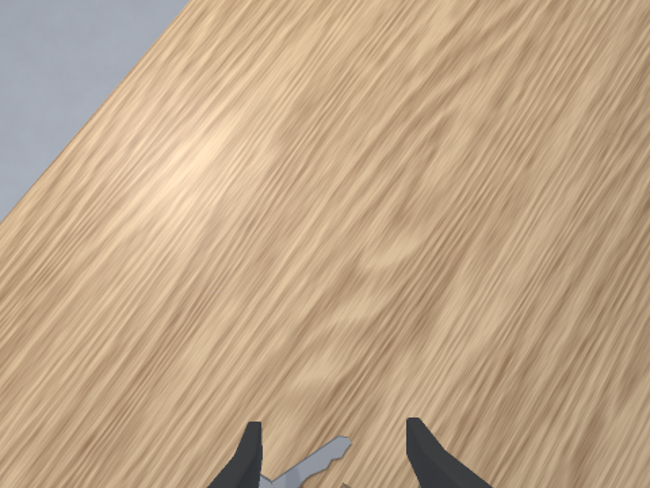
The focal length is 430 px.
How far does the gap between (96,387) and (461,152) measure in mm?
184

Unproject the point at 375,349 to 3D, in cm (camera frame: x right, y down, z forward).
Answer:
(2.1, 4.4, 18.1)

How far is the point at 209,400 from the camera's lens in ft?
0.551

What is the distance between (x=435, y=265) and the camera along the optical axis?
191 millimetres

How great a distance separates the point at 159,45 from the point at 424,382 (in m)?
0.186

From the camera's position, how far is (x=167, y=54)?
191 millimetres

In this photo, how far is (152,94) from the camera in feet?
0.613

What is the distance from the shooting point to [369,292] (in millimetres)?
185

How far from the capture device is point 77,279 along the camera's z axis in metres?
0.169

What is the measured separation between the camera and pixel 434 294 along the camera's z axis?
18.9cm

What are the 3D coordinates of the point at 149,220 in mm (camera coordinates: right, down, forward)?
(-73, -10, 177)

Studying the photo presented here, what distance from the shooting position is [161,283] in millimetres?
173

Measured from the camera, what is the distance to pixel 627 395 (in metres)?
0.193

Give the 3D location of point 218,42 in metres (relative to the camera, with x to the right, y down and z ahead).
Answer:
(-0.048, -0.090, 0.195)
